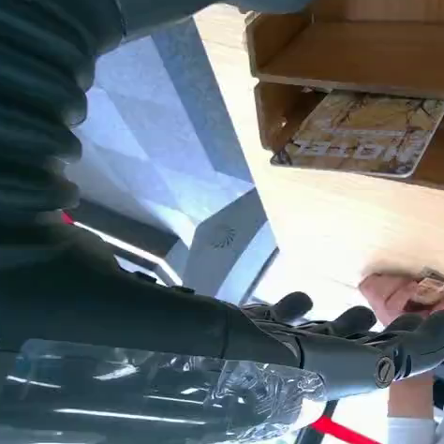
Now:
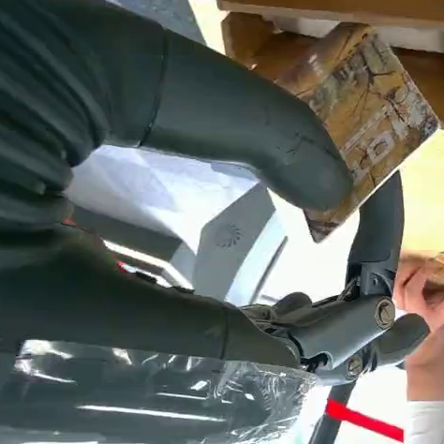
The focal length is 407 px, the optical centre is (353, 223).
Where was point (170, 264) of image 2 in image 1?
[163, 260]
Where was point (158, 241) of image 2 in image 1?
[155, 236]
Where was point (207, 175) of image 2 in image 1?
[207, 174]
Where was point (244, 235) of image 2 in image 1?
[238, 237]
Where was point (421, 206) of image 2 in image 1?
[408, 220]
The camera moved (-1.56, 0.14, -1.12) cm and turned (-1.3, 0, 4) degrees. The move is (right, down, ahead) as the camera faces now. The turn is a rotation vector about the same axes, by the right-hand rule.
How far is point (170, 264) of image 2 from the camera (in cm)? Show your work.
Match in image 1: (163, 260)
Lens distortion: small
Corrected for the turn = (163, 260) rotated by (1.3, 0, -4) degrees = (166, 264)
Parallax in x = 166 - 170 = -4 px, too small to triangulate
Estimated depth ≈ 319.3 cm
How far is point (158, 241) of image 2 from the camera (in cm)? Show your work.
Match in image 1: (155, 236)
Lens distortion: small
Corrected for the turn = (155, 236) rotated by (1.3, 0, -4) degrees = (156, 241)
Parallax in x = 156 - 158 = -2 px, too small to triangulate
Estimated depth ≈ 329.3 cm
